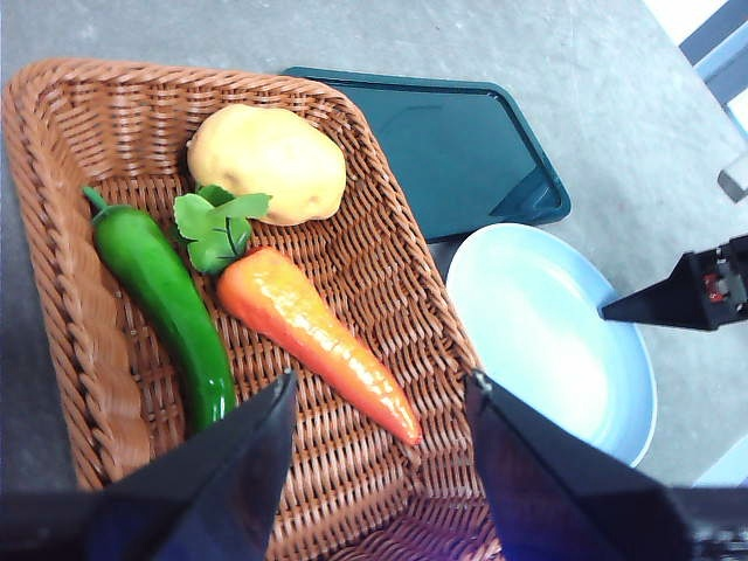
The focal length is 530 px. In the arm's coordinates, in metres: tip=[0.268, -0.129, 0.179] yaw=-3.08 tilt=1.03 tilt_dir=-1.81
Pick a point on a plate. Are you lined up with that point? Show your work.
Plate: at (528, 295)
Where the gripper would land, going straight down: (226, 514)
Error right in the picture ≈ 0.216 m
Error up in the picture ≈ 0.185 m
Picture right, in the arm's axes = (cos(yaw), sin(yaw)) = (cos(-3.08), sin(-3.08)) = (-0.998, -0.062)
Picture up, in the arm's axes = (-sin(yaw), cos(yaw)) = (0.062, -0.998)
Move = error right × picture right + error up × picture up = 0.216 × (-0.998, -0.062) + 0.185 × (0.062, -0.998) = (-0.204, -0.198) m
Goal = tip + move = (0.268, -0.129) + (-0.204, -0.198) = (0.064, -0.327) m
Length of the move = √((-0.204)² + (-0.198)²) = 0.284 m
Lined up (within 0.02 m)? 0.284 ≥ 0.02, so no
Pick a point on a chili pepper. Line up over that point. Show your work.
Chili pepper: at (133, 246)
Where the gripper would land, going straight down: (226, 514)
Error right in the picture ≈ -0.073 m
Error up in the picture ≈ 0.105 m
Picture right, in the arm's axes = (cos(yaw), sin(yaw)) = (cos(-3.08), sin(-3.08)) = (-0.998, -0.062)
Picture up, in the arm's axes = (-sin(yaw), cos(yaw)) = (0.062, -0.998)
Move = error right × picture right + error up × picture up = -0.073 × (-0.998, -0.062) + 0.105 × (0.062, -0.998) = (0.079, -0.100) m
Goal = tip + move = (0.268, -0.129) + (0.079, -0.100) = (0.347, -0.229) m
Length of the move = √(0.079² + (-0.100)²) = 0.127 m
Lined up before moving (within 0.02 m)? 0.127 ≥ 0.02, so no
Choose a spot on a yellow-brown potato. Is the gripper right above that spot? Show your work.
Yellow-brown potato: at (248, 149)
Where the gripper would land, going straight down: (226, 514)
Error right in the picture ≈ -0.033 m, after correcting for the viewing angle (in raw pixels, the point is right of the landing spot)
Error up in the picture ≈ 0.162 m
Picture right, in the arm's axes = (cos(yaw), sin(yaw)) = (cos(-3.08), sin(-3.08)) = (-0.998, -0.062)
Picture up, in the arm's axes = (-sin(yaw), cos(yaw)) = (0.062, -0.998)
Move = error right × picture right + error up × picture up = -0.033 × (-0.998, -0.062) + 0.162 × (0.062, -0.998) = (0.043, -0.160) m
Goal = tip + move = (0.268, -0.129) + (0.043, -0.160) = (0.311, -0.289) m
Length of the move = √(0.043² + (-0.160)²) = 0.166 m
Lined up (within 0.02 m)? 0.166 ≥ 0.02, so no
